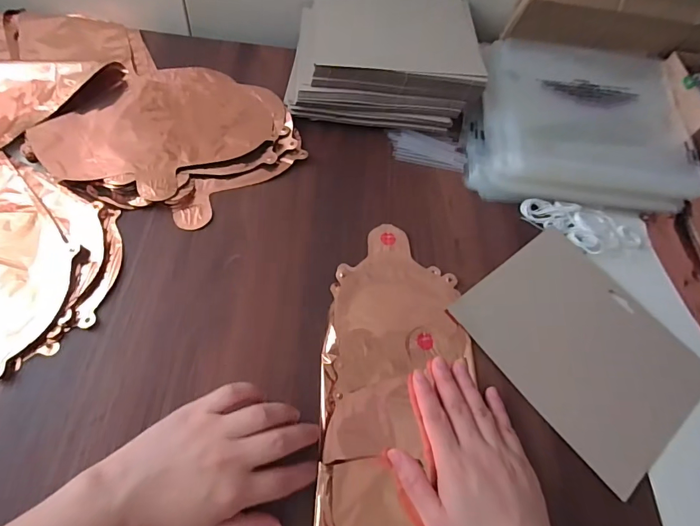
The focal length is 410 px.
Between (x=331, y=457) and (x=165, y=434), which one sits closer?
(x=165, y=434)

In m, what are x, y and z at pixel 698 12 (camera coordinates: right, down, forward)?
(0.404, -0.293, 0.509)

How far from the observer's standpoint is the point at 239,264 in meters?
0.394

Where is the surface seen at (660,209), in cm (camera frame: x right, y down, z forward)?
(34.5, -6.1, 49.6)

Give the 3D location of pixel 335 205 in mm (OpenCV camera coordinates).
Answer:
(-16, -63, 444)

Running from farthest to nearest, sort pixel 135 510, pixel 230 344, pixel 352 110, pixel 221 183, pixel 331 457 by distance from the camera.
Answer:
pixel 352 110, pixel 221 183, pixel 230 344, pixel 331 457, pixel 135 510

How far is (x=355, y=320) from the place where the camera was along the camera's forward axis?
0.379m

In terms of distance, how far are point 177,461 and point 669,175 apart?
1.828 feet

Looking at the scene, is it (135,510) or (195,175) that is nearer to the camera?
(135,510)

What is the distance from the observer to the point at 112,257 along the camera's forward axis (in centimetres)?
37.4

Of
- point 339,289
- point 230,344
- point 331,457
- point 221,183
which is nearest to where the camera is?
point 331,457

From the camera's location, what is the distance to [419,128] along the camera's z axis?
50.1cm

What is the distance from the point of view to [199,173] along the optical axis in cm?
43.1

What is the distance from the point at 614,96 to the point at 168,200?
525 mm

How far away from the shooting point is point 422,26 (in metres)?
0.502

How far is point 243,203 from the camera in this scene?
1.397ft

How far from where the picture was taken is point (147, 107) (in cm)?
45.4

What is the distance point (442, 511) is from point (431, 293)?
0.584 ft

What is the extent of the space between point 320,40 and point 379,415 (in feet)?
1.342

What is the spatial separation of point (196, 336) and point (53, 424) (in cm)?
12.4

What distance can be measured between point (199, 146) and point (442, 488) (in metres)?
0.396

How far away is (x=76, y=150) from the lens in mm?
412

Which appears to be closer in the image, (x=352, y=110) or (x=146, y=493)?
(x=146, y=493)
